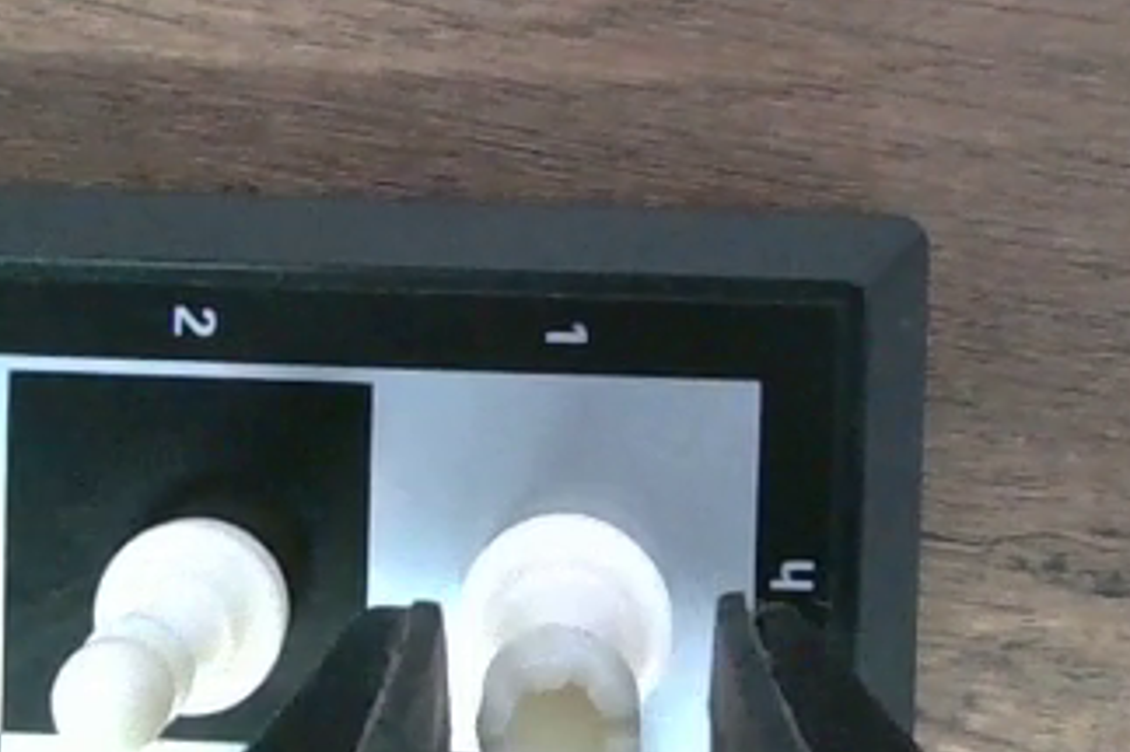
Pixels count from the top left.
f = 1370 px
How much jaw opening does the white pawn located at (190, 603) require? 1.5 cm.
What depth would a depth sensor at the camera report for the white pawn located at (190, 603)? 11.0 cm.
